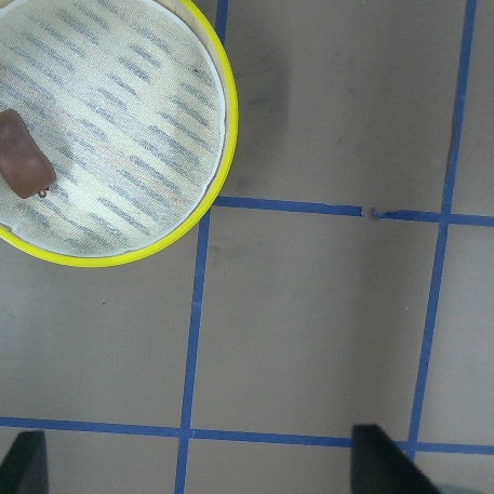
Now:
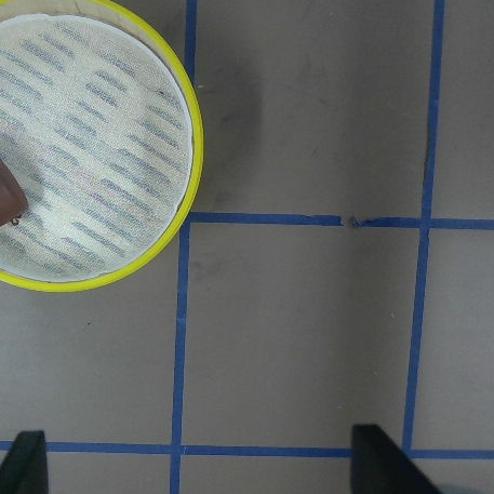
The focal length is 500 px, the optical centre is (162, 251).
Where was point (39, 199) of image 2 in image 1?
[66, 173]
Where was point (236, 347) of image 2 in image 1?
[250, 333]
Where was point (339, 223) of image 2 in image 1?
[360, 213]
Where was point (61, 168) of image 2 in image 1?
[89, 142]
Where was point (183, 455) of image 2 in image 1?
[191, 439]
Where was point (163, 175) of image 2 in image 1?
[193, 155]
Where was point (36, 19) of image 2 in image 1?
out of view
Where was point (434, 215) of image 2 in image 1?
[453, 211]
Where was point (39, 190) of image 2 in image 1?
[66, 164]
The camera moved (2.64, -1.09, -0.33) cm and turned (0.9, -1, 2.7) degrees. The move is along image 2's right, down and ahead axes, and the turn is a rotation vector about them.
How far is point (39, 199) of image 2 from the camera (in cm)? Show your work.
Match in image 1: (66, 173)
Lens distortion: small
Without the rotation = (66, 173) rotated by (-0.9, 1, -2.7) degrees = (72, 186)
Shift in x = 72 - 39 = 33 px
Pixels from centre = 72 - 162 = -90 px
Depth = (focal length * move right - pixels from centre * move ahead) / shift = (500 * 2.64 - (-90) * (-0.33)) / 33 = (1320 - 29.7) / 33 = 1290.3 / 33 = 39.1 cm
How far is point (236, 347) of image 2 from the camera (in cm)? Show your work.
Match in image 1: (250, 333)
Lens distortion: small
Without the rotation = (250, 333) rotated by (-0.9, 1, -2.7) degrees = (263, 337)
Shift in x = 263 - 236 = 27 px
Pixels from centre = 263 - 162 = 101 px
Depth = (focal length * move right - pixels from centre * move ahead) / shift = (500 * 2.64 - 101 * (-0.33)) / 27 = (1320 - (-33.33)) / 27 = 1353.33 / 27 = 50.1 cm
